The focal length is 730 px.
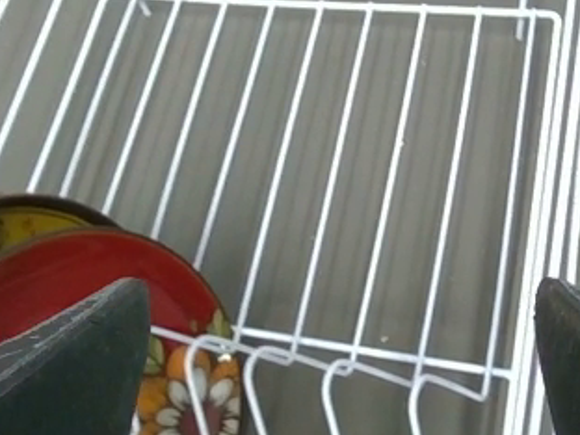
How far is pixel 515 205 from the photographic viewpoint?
14.38 inches

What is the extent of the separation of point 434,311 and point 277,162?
0.120 m

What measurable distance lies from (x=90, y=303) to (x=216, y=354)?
0.229 metres

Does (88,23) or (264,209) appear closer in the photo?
(264,209)

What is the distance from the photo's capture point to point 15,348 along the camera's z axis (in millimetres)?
108

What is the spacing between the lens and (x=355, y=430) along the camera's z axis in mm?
348

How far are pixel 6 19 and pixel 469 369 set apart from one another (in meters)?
0.377

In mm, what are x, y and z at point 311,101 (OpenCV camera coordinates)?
(13, -67, 418)

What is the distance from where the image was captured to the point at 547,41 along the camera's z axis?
39.3 cm

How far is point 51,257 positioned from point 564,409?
0.217 m

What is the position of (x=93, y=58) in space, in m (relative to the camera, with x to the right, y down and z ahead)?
(-0.123, -0.101, 0.470)

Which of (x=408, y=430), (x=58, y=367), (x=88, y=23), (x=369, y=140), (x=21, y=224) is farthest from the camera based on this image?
(x=88, y=23)

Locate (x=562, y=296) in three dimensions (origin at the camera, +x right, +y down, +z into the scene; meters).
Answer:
(0.050, 0.015, 0.130)

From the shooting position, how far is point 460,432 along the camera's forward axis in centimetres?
33.5

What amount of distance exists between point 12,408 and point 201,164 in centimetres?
33.4

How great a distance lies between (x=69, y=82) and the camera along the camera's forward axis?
1.526 feet

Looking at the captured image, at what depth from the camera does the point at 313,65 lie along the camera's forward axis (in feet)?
1.401

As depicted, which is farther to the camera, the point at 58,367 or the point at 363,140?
the point at 363,140

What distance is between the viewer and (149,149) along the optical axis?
0.435 metres

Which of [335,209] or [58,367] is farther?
[335,209]

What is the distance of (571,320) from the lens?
0.122 m

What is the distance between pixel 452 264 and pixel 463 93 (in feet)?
0.324

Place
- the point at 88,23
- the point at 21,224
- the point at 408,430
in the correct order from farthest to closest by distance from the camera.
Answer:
the point at 88,23 > the point at 408,430 > the point at 21,224
